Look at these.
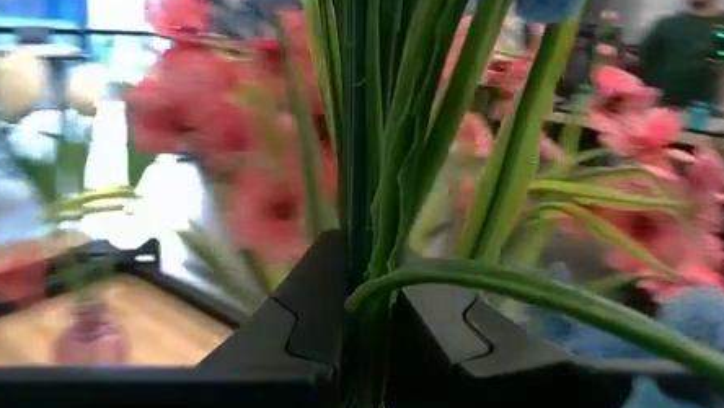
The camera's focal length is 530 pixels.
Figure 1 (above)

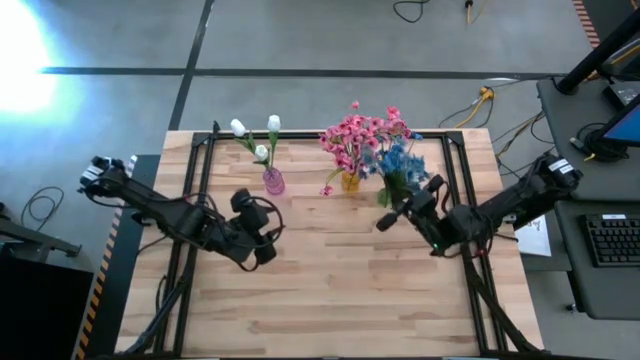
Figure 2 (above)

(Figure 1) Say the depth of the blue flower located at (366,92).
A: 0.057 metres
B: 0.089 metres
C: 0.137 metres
B
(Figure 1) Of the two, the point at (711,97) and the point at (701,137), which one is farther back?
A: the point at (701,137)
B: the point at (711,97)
B
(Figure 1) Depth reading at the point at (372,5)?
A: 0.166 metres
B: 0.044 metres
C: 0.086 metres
C
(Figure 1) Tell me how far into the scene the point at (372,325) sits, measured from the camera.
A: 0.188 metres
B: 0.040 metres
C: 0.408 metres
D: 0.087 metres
D
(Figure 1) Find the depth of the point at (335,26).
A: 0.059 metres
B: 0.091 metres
B
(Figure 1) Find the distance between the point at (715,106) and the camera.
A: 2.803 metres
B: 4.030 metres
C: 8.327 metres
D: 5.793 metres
A
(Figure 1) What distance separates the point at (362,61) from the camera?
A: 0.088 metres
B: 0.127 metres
A
